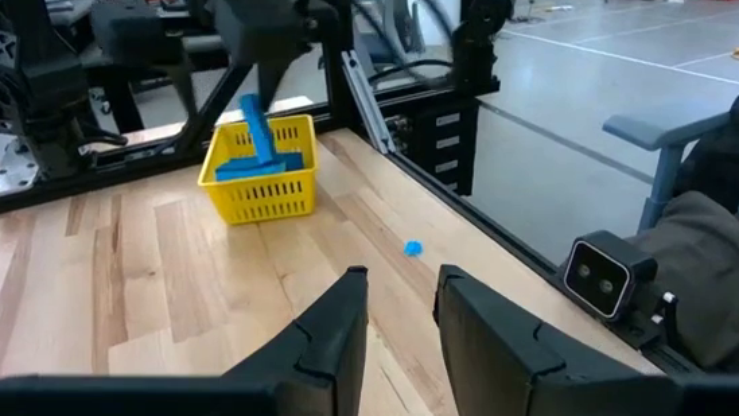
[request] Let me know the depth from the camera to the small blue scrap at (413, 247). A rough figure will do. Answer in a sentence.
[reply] The camera is 384 mm from the small blue scrap at (413, 247).
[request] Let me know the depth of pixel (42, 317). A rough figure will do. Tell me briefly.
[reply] 343 mm.
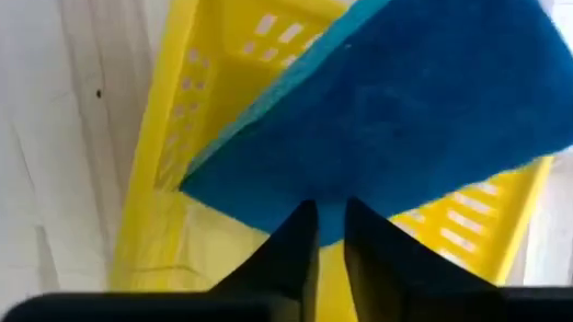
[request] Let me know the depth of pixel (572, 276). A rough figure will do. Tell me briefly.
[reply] The camera is 214 mm from pixel (572, 276).
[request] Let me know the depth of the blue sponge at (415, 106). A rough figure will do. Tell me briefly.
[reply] 84 mm.
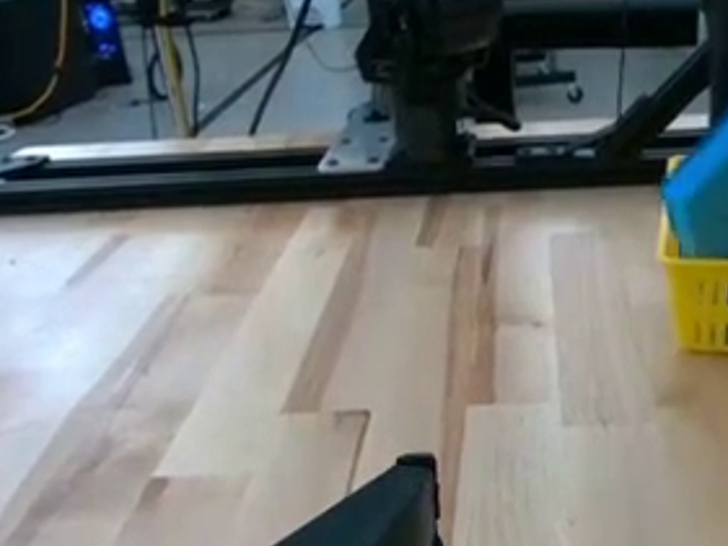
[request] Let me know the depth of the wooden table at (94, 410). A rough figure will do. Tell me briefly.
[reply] The camera is 433 mm from the wooden table at (94, 410).
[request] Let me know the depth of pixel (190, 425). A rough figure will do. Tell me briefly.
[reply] 408 mm.
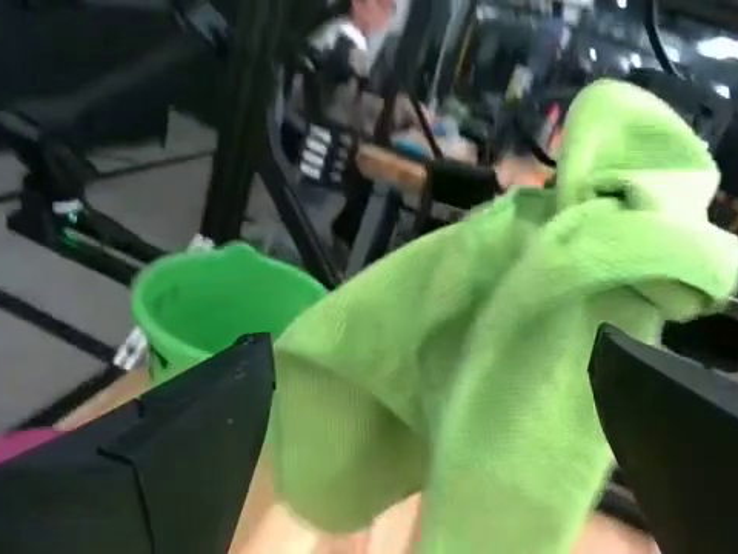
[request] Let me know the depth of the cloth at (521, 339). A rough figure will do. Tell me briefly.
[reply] The camera is 146 mm from the cloth at (521, 339).
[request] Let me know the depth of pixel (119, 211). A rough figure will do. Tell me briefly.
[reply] 2578 mm.
